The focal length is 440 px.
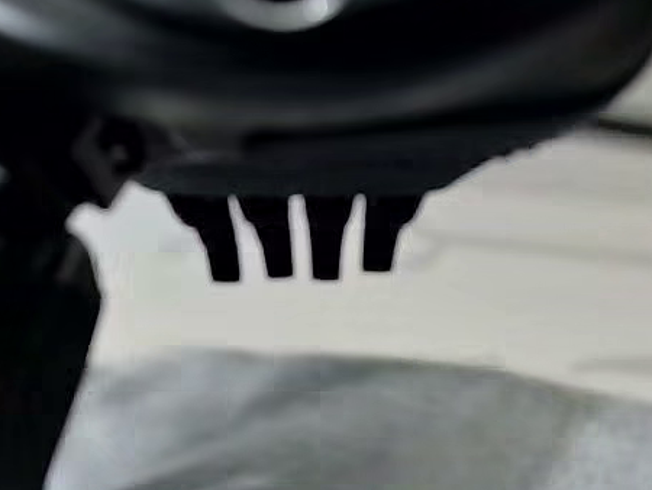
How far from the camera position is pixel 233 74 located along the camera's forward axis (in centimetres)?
4.7

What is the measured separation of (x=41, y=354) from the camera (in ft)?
0.222

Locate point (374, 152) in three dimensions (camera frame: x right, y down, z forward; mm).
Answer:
(8, -15, 73)

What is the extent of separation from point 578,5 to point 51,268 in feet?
0.258

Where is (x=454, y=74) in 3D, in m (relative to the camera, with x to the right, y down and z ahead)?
(0.016, -0.022, 0.059)

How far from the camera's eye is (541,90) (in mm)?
65

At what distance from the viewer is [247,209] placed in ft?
0.366

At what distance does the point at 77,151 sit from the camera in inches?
2.42

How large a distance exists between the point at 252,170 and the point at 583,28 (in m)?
0.052

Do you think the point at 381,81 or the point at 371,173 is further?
the point at 371,173

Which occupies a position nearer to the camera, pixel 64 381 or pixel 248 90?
pixel 248 90

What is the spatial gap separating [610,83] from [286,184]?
0.182 feet

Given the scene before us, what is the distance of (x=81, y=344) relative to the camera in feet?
0.248

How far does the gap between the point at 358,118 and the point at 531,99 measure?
25 millimetres

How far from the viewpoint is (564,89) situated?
0.067 metres

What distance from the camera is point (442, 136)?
69mm

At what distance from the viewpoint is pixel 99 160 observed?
0.065 meters

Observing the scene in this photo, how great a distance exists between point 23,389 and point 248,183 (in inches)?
2.07

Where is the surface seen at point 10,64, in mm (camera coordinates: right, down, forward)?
(-34, -19, 49)

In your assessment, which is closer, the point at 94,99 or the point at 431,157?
the point at 94,99
